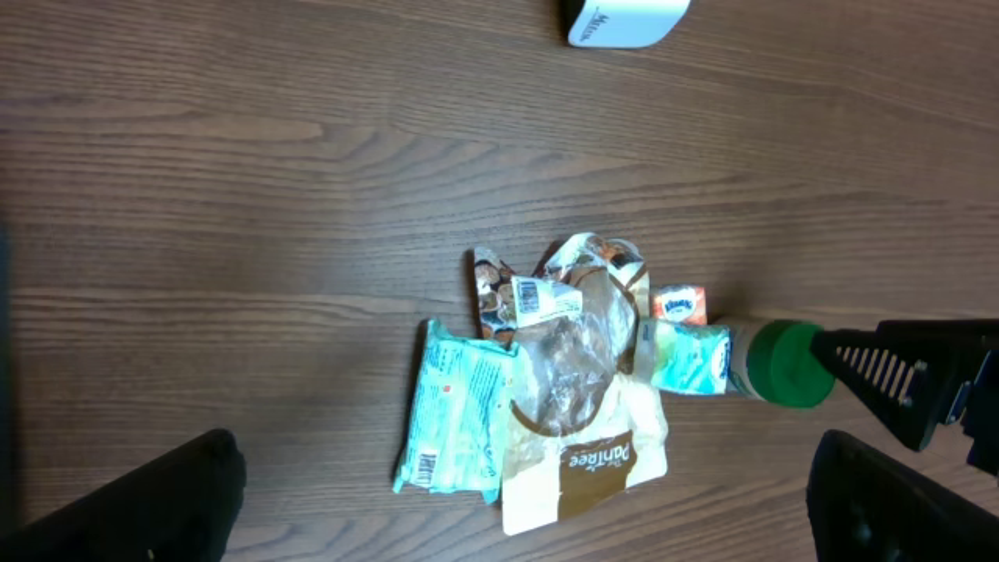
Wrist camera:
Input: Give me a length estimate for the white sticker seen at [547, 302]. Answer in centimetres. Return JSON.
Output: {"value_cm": 4.9}
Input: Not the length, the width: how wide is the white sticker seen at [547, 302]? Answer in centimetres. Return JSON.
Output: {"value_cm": 2.8}
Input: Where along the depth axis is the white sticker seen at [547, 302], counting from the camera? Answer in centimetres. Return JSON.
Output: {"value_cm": 36.5}
